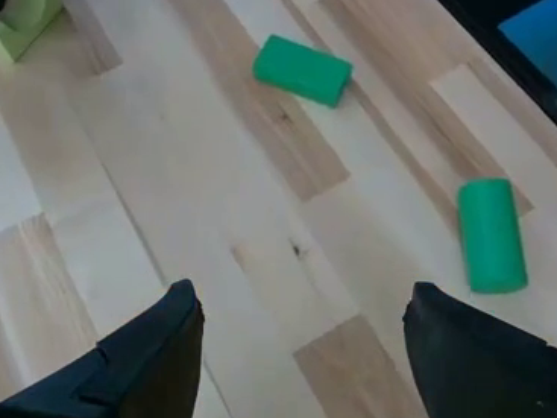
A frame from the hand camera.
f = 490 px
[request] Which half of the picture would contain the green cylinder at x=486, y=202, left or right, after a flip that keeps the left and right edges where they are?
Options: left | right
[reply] right
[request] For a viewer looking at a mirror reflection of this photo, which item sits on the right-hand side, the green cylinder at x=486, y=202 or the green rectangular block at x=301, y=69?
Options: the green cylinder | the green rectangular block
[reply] the green rectangular block
